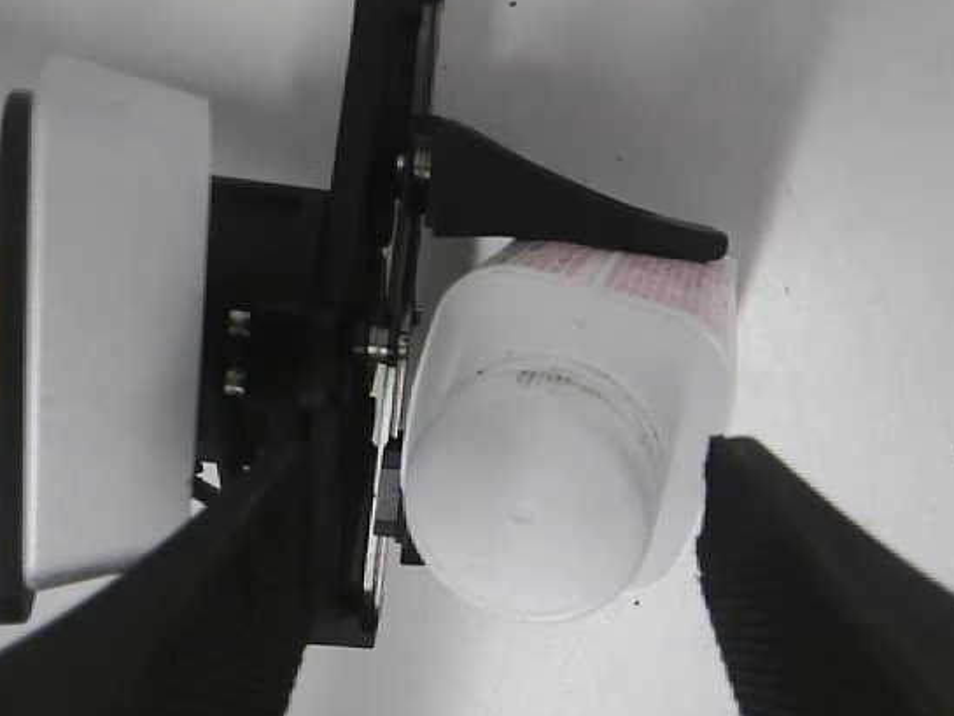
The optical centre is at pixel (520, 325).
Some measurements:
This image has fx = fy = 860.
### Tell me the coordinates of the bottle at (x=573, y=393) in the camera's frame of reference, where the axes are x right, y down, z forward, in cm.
(0.8, 1.0, 13.0)

